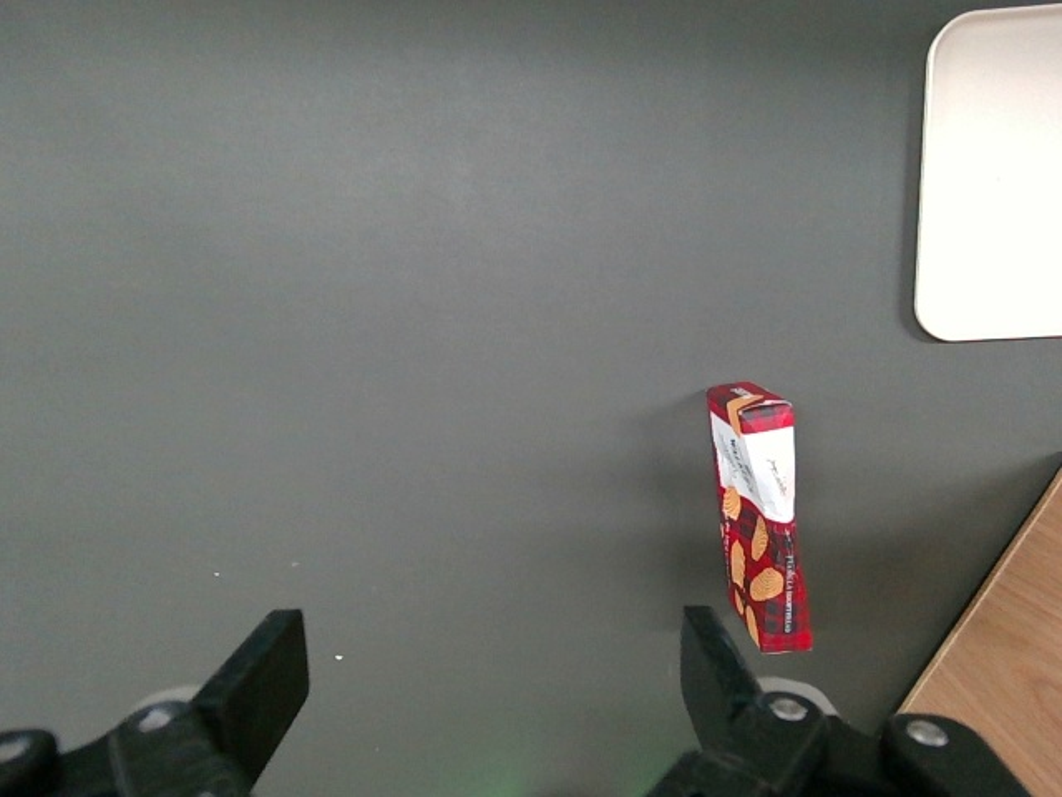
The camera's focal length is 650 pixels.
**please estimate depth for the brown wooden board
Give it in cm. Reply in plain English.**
Approximately 54.0 cm.

